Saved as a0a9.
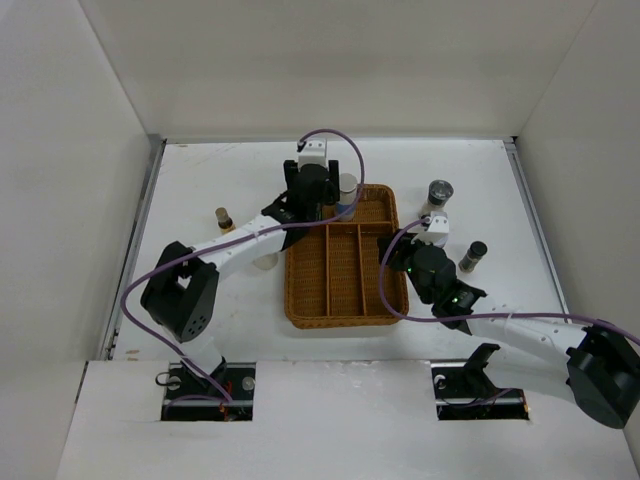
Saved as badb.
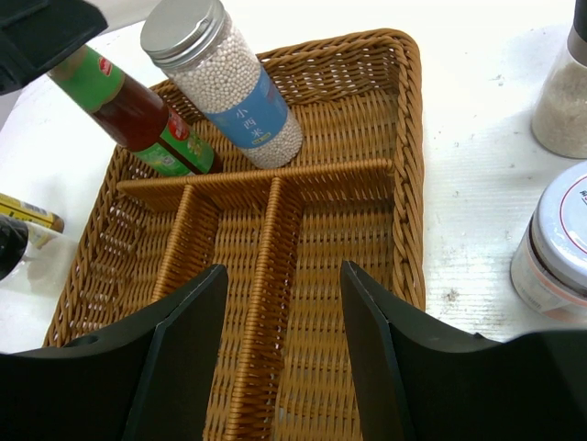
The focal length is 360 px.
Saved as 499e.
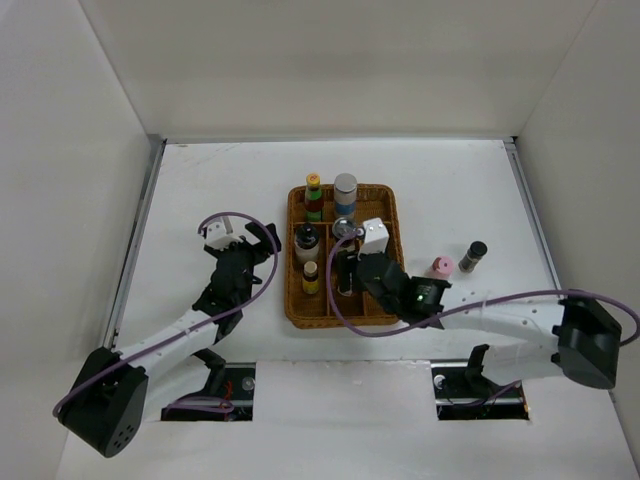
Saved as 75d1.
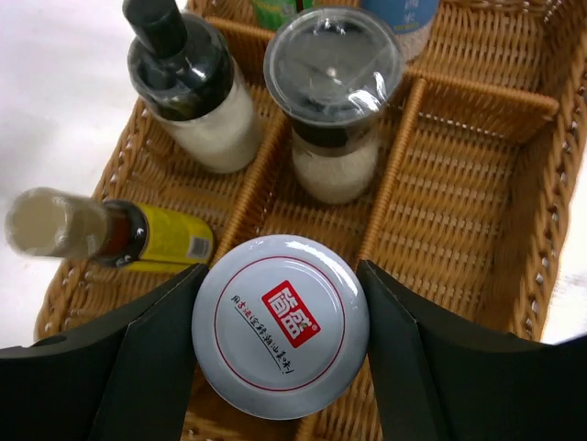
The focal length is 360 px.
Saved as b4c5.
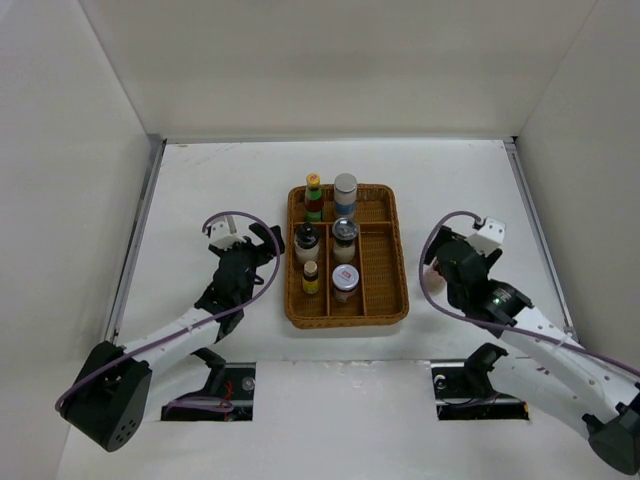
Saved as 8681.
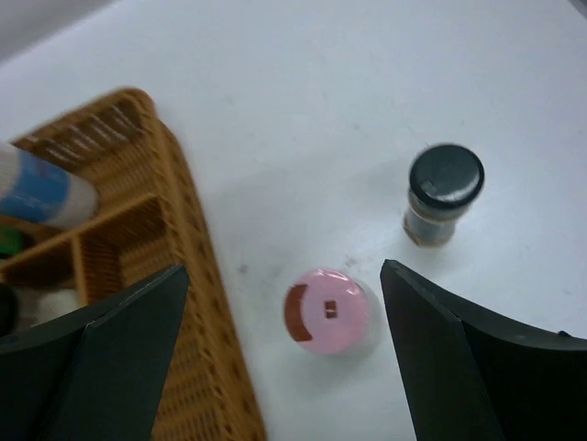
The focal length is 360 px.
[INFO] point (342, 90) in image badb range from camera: 33 cm
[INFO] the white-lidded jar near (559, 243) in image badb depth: 15 cm
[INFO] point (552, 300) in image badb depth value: 19 cm
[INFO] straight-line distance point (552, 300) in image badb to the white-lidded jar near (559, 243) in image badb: 5 cm
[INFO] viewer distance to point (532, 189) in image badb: 26 cm
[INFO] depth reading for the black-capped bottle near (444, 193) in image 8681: 20 cm
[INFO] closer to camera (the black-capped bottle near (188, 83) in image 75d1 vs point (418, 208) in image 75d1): the black-capped bottle near (188, 83) in image 75d1
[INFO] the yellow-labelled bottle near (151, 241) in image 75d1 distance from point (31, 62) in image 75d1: 31 cm
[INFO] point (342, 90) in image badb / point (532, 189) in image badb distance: 18 cm
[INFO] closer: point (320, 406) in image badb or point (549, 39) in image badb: point (320, 406) in image badb
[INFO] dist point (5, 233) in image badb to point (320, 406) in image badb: 29 cm
